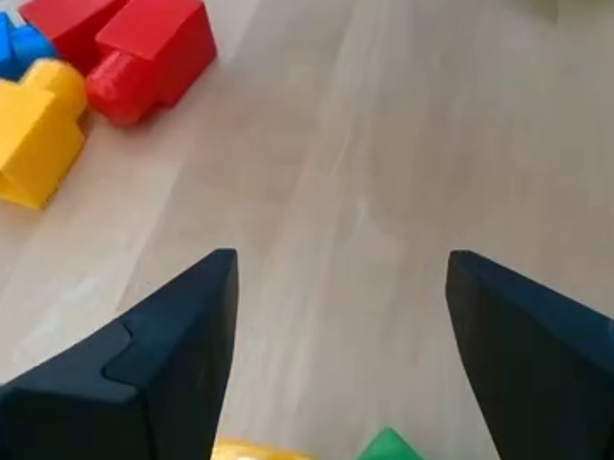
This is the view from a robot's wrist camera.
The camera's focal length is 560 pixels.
One statement says the red block seen at <154, 43> is right of the image centre; another says it is left. Which should be accepted, the second or the first? Answer in JSON.
=> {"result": "the second"}
Approaching the yellow brick seen at <14, 141> to sweep it over to the red block seen at <154, 43>: come at it from the right or left, in camera terms? Answer in JSON.
=> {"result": "left"}
